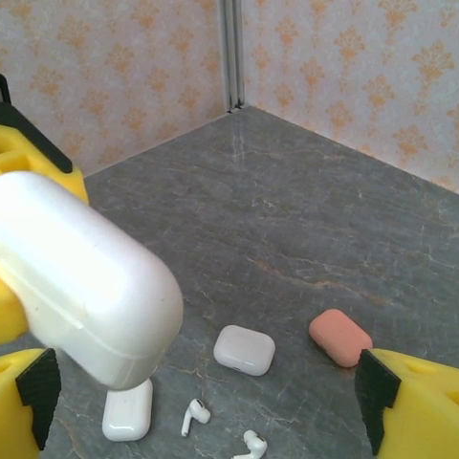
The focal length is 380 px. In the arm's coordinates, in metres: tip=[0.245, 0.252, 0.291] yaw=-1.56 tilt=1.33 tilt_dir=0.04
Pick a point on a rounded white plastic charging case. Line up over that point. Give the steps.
Rounded white plastic charging case: pixel (77, 277)
Where the gripper would land: below the image
Error right in the image ≈ -0.024 m
Error up in the image ≈ 0.005 m
Image right, in the arm's axes = (cos(yaw), sin(yaw)) = (cos(-1.56), sin(-1.56)) = (0.011, -1.000)
Image up, in the arm's axes = (-sin(yaw), cos(yaw)) = (1.000, 0.011)
Move = error right * image right + error up * image up = -0.024 * (0.011, -1.000) + 0.005 * (1.000, 0.011) = (0.005, 0.024) m
Target = tip + move = (0.245, 0.252) + (0.005, 0.024) = (0.250, 0.276) m
Length of the move = sqrt(0.005^2 + 0.024^2) = 0.025 m
Lined up before the move (within 0.02 m)? 0.025 >= 0.02, so no
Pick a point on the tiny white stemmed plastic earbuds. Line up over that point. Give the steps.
Tiny white stemmed plastic earbuds: pixel (195, 414)
Where the gripper would land: below the image
Error right in the image ≈ -0.039 m
Error up in the image ≈ 0.103 m
Image right, in the arm's axes = (cos(yaw), sin(yaw)) = (cos(-1.56), sin(-1.56)) = (0.011, -1.000)
Image up, in the arm's axes = (-sin(yaw), cos(yaw)) = (1.000, 0.011)
Move = error right * image right + error up * image up = -0.039 * (0.011, -1.000) + 0.103 * (1.000, 0.011) = (0.103, 0.040) m
Target = tip + move = (0.245, 0.252) + (0.103, 0.040) = (0.348, 0.292) m
Length of the move = sqrt(0.103^2 + 0.040^2) = 0.110 m
Lined up before the move (within 0.02 m)? 0.110 >= 0.02, so no
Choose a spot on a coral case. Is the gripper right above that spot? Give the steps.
Coral case: pixel (340, 337)
Where the gripper would land: below the image
Error right in the image ≈ 0.109 m
Error up in the image ≈ 0.167 m
Image right, in the arm's axes = (cos(yaw), sin(yaw)) = (cos(-1.56), sin(-1.56)) = (0.011, -1.000)
Image up, in the arm's axes = (-sin(yaw), cos(yaw)) = (1.000, 0.011)
Move = error right * image right + error up * image up = 0.109 * (0.011, -1.000) + 0.167 * (1.000, 0.011) = (0.168, -0.107) m
Target = tip + move = (0.245, 0.252) + (0.168, -0.107) = (0.413, 0.145) m
Length of the move = sqrt(0.168^2 + (-0.107)^2) = 0.199 m
Lined up (within 0.02 m)? 0.199 >= 0.02, so no
